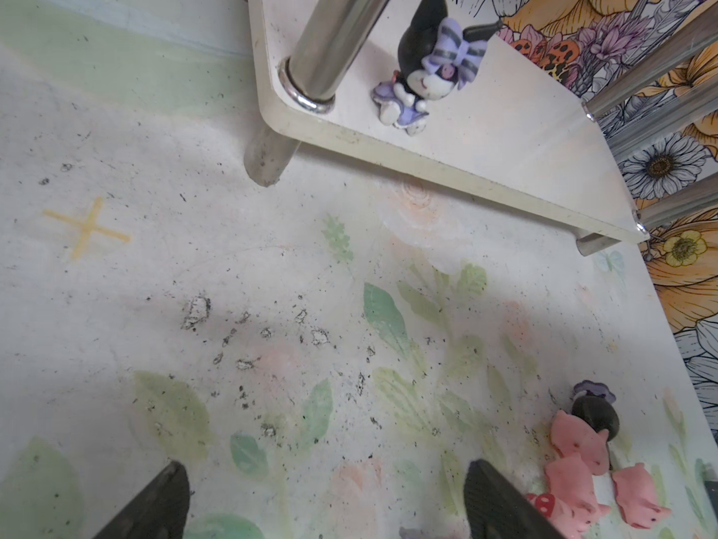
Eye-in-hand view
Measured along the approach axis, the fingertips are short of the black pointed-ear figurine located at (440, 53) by 12.1 cm.
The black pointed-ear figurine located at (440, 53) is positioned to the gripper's right.
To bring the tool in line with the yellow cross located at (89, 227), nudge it left.
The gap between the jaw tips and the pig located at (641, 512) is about 36.1 cm.
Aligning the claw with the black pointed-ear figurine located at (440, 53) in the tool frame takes 5.3 cm to the right and 10.9 cm up.
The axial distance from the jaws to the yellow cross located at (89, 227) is 9.1 cm.
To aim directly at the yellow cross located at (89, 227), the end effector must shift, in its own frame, up.
